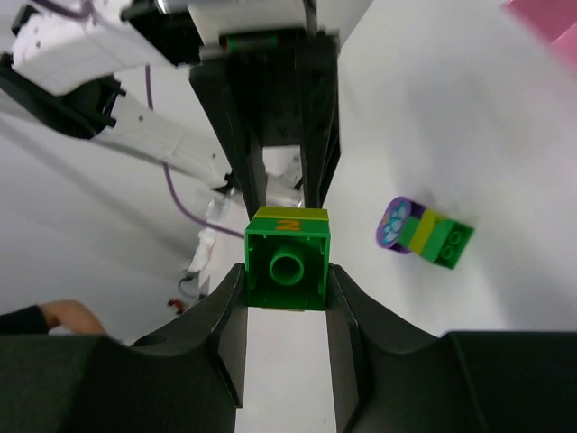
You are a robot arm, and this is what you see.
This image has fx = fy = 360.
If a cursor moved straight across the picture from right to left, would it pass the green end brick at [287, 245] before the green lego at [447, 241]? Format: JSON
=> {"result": "no"}
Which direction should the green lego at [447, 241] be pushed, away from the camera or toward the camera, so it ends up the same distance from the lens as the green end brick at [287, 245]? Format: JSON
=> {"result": "toward the camera"}
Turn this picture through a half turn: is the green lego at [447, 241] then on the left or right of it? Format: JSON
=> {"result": "left"}
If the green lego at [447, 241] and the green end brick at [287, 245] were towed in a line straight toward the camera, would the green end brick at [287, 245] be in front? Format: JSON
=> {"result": "yes"}
